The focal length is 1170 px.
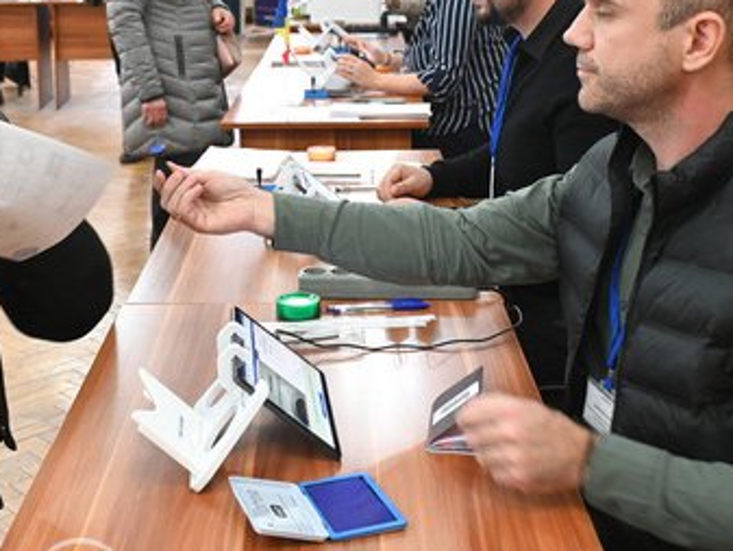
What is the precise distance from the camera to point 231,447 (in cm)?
154

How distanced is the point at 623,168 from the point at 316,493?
0.64 meters

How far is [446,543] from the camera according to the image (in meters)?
1.41

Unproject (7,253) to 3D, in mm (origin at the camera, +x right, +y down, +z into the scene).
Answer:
(-497, -29, 1588)

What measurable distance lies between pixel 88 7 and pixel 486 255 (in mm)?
7097

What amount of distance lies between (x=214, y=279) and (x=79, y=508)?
0.94m

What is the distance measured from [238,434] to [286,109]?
9.51 ft

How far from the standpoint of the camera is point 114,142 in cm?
767

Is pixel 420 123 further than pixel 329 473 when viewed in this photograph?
Yes

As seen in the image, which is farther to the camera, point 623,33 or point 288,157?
point 288,157

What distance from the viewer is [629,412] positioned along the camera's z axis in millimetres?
1566

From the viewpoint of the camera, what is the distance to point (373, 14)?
253 inches

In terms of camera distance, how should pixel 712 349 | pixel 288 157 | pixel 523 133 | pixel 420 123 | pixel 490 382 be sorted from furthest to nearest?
pixel 420 123 → pixel 288 157 → pixel 523 133 → pixel 490 382 → pixel 712 349

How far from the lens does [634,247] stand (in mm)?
1692

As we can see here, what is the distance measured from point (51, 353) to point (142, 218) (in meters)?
1.79

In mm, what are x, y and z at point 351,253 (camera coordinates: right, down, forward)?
(-27, -38, 1998)

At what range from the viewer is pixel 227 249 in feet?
8.42

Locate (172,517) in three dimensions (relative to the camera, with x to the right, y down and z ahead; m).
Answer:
(-0.24, 0.30, 1.45)

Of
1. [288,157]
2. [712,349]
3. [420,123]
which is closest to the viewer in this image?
[712,349]

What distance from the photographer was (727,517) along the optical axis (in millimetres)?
1358

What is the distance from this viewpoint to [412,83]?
4638mm

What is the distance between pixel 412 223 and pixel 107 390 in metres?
0.59
